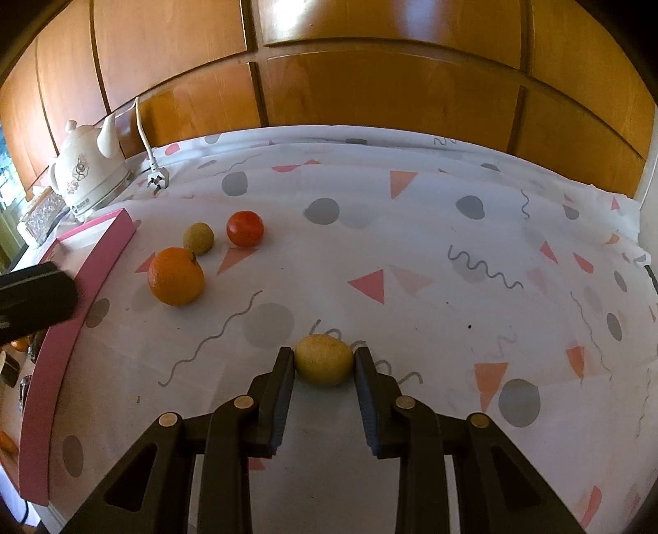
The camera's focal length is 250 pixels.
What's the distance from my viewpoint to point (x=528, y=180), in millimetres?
roughly 239mm
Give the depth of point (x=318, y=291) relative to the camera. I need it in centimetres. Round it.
roughly 16cm
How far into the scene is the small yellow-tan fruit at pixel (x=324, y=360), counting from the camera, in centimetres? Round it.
roughly 11cm
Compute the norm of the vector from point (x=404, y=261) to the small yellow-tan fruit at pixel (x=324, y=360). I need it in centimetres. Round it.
roughly 10cm
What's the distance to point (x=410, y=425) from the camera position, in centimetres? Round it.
roughly 7cm
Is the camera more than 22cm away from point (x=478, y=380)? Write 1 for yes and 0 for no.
0
